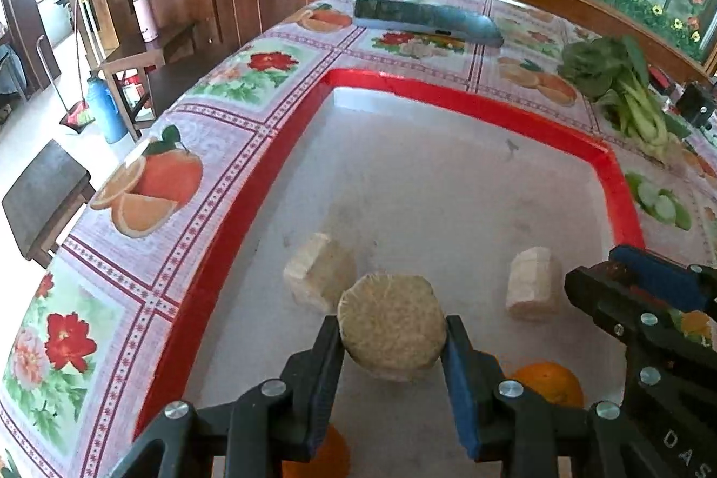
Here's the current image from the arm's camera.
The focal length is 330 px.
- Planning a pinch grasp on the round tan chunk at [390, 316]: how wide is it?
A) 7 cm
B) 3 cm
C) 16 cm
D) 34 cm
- B)
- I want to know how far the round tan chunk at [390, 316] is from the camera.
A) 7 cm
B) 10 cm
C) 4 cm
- B)
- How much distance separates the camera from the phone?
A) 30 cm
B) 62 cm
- A)
